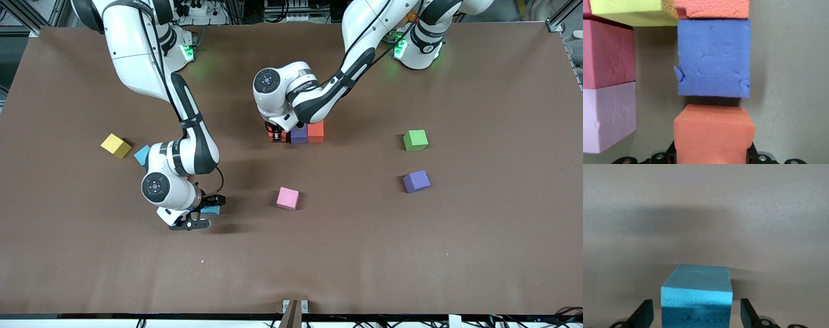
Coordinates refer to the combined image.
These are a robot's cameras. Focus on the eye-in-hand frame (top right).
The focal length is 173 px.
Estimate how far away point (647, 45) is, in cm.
20.0
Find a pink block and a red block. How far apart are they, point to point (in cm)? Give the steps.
Pink block: at (606, 118), depth ~ 16.4 cm
Red block: at (608, 52), depth ~ 16.2 cm
Difference in the image plane ~ 6.3 cm
Depth difference = 16.4 - 16.2 = 0.2 cm
Straight-line distance = sqrt(difference in the image plane**2 + depth difference**2) = sqrt(6.3**2 + 0.2**2) = 6.3 cm
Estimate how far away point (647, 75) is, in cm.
20.5
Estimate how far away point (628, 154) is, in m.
0.221
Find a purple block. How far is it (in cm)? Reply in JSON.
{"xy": [714, 59], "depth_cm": 13.7}
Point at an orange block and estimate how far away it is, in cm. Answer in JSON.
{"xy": [712, 145], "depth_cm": 12.5}
